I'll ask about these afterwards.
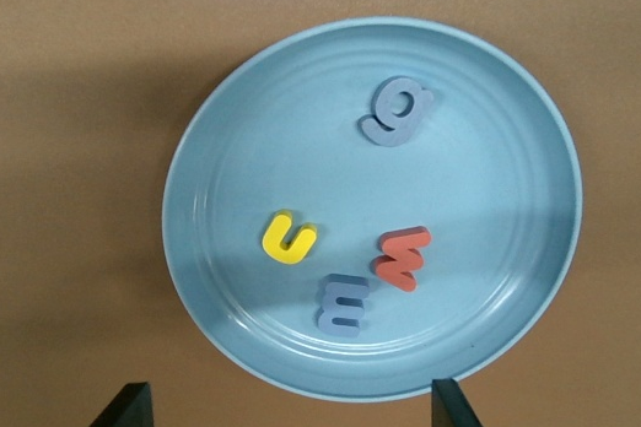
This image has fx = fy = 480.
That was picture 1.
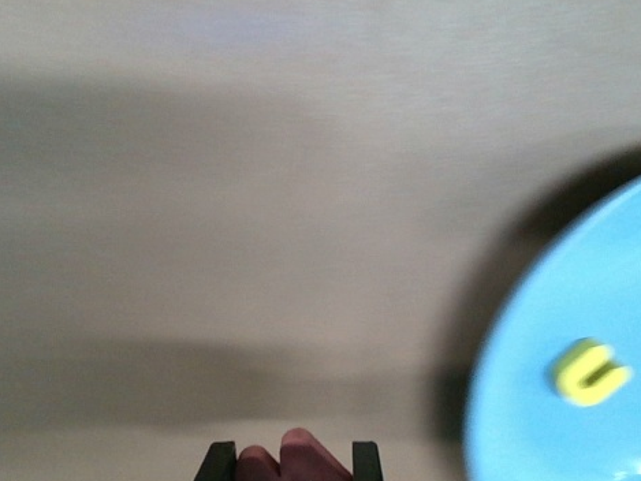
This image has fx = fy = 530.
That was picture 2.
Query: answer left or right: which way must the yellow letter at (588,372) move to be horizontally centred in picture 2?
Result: left
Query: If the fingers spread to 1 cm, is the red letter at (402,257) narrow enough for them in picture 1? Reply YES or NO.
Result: NO
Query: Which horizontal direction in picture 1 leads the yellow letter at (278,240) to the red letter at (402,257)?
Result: right
